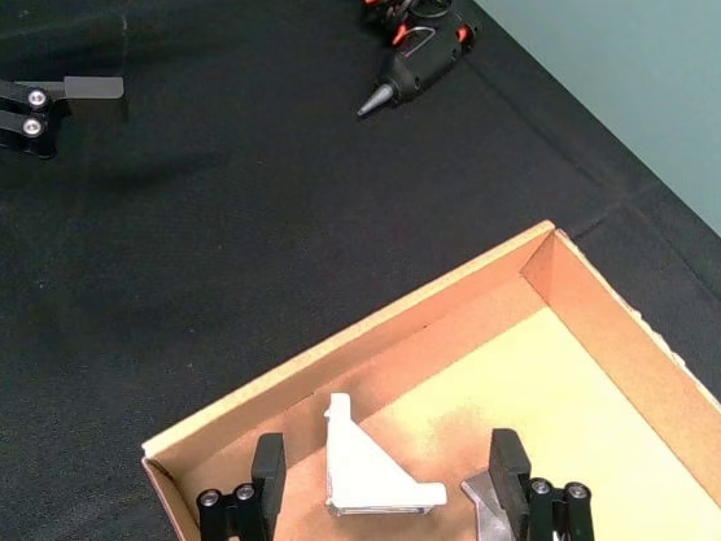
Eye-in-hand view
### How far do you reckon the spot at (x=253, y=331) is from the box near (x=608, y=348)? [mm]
The distance is about 169 millimeters.

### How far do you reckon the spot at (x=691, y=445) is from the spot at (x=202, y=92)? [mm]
The distance is about 314 millimeters.

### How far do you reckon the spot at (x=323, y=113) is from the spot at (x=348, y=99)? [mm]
The distance is about 21 millimeters.

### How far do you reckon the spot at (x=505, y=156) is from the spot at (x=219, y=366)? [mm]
The distance is about 212 millimeters.

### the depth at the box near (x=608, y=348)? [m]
Roughly 0.247 meters.

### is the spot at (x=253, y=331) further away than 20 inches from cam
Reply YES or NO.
NO

